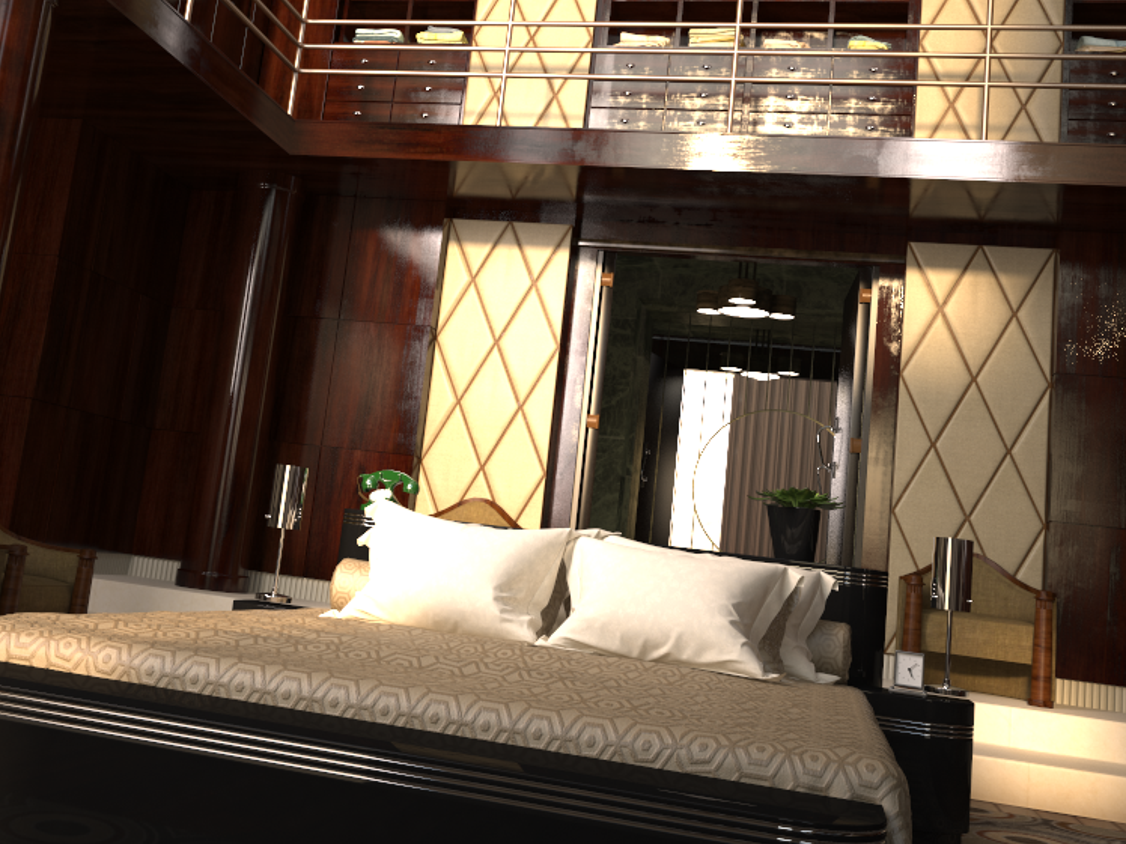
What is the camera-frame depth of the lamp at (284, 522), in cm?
385.4
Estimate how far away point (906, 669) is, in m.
3.247
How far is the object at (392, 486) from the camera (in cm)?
405.6
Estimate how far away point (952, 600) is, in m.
3.328
